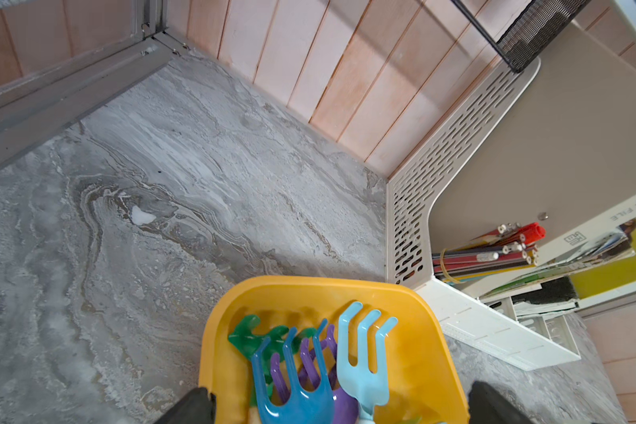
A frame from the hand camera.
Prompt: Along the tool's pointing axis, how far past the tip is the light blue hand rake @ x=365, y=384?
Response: ~9 centimeters

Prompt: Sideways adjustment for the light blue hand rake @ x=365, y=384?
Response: right: 2 centimeters

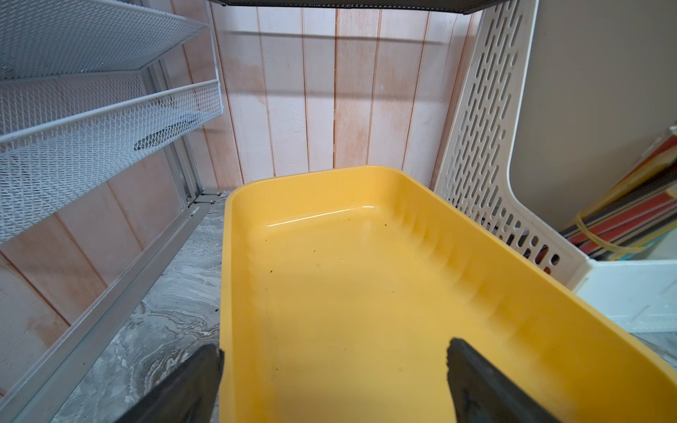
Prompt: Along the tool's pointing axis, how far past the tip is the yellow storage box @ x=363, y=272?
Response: ~16 centimeters

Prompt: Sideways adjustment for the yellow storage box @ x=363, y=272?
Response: right: 4 centimeters

